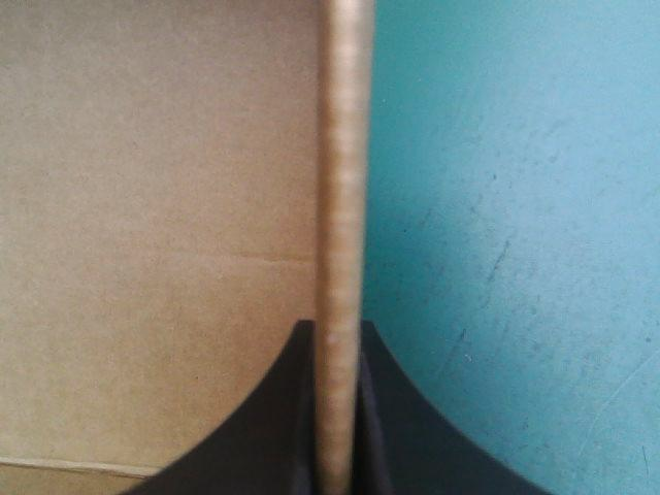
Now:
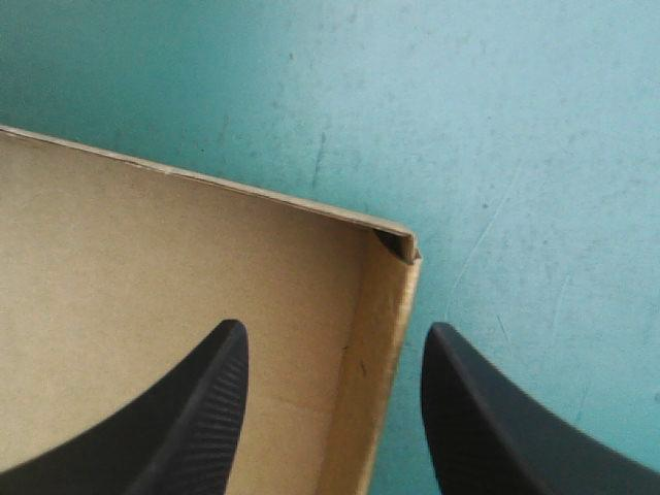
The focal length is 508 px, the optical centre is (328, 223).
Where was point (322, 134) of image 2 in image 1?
[507, 241]
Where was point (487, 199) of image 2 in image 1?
[651, 334]
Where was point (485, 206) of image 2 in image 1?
[647, 340]
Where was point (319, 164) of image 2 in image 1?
[498, 264]
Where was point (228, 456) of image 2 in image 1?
on the gripper
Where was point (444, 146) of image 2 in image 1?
[618, 277]
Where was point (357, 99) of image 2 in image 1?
[544, 220]
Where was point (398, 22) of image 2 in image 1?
[594, 168]
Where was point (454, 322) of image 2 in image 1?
[597, 439]
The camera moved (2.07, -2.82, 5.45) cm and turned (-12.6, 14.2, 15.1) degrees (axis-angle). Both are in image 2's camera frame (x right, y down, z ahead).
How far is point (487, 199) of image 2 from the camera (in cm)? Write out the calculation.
In image 1: (651, 334)
Lens distortion: small
Corrected for the turn = (651, 334) rotated by (12.6, -14.2, -15.1) degrees = (496, 154)
Disparity in y = 154 - 199 = -45 px
Pixels from centre = 154 - 223 = -69 px
Depth = (focal length * move down - pixels from centre * move ahead) / disparity = (508 * (-2.82) - (-69) * 5.45) / (-45) = (-1432.56 - (-376.05)) / (-45) = -1056.51 / (-45) = 23.5 cm
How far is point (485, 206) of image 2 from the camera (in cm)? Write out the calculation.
In image 1: (647, 340)
Lens distortion: small
Corrected for the turn = (647, 340) rotated by (12.6, -14.2, -15.1) degrees = (494, 160)
Disparity in y = 160 - 206 = -46 px
Pixels from centre = 160 - 223 = -63 px
Depth = (focal length * move down - pixels from centre * move ahead) / disparity = (508 * (-2.82) - (-63) * 5.45) / (-46) = (-1432.56 - (-343.35)) / (-46) = -1089.21 / (-46) = 23.7 cm
